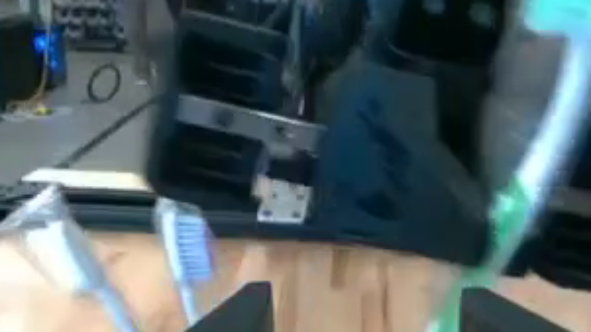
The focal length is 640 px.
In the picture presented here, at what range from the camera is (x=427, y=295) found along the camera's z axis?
59.2 cm

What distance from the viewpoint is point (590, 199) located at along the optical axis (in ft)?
0.751

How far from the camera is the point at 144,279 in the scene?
0.612 metres

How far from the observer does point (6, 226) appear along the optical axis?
72.6 cm

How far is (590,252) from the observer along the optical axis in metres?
0.235

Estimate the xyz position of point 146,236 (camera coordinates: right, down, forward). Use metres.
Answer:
(-0.165, 0.079, 0.705)

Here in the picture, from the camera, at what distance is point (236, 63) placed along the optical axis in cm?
21.9

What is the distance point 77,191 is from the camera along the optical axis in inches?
29.57

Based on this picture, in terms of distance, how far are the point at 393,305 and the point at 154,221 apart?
0.956 feet

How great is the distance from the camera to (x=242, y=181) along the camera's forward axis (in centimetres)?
22.6

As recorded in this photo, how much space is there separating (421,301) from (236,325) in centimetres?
52.2

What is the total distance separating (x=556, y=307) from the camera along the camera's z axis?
567mm

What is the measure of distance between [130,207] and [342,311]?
0.286 m

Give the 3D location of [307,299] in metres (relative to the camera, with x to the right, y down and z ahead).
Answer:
(0.011, 0.124, 0.583)

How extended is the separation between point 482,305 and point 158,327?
48.0cm

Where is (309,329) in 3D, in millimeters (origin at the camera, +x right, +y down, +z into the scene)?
(12, 139, 536)
